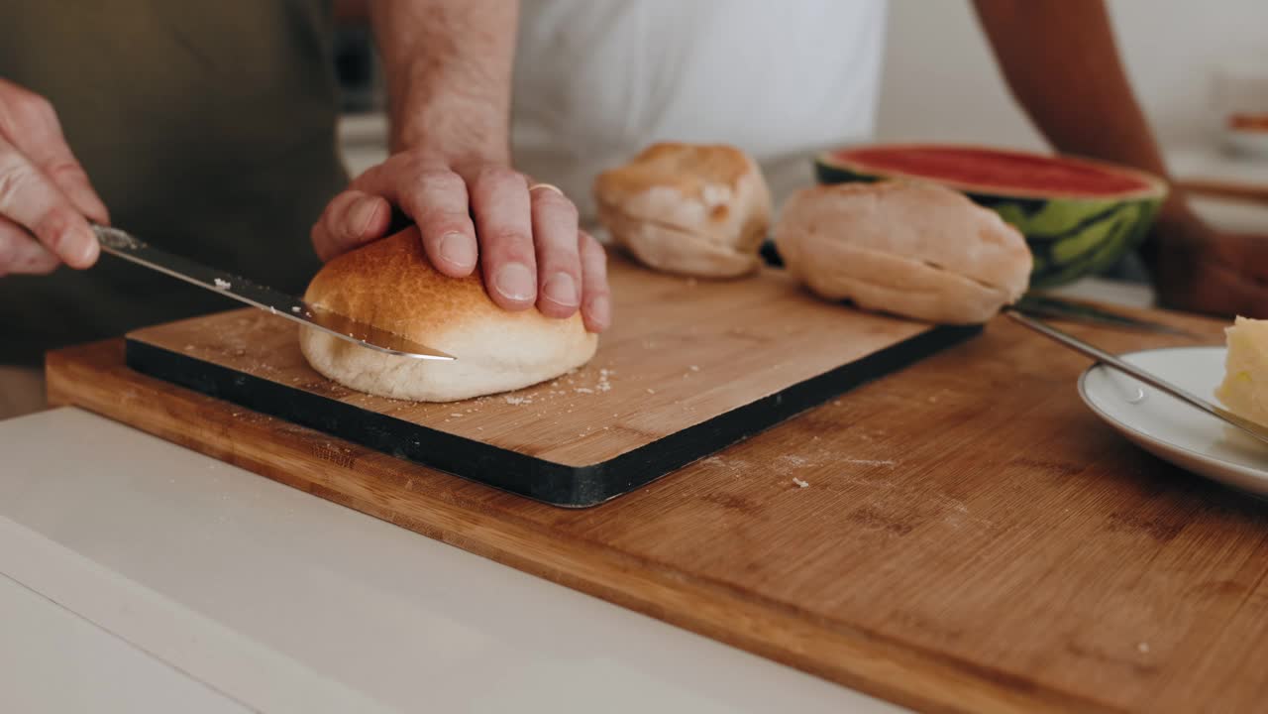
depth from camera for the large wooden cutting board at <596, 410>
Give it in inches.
~27.2 in
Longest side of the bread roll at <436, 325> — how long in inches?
~5.4 in
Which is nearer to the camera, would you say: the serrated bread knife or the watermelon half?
the serrated bread knife
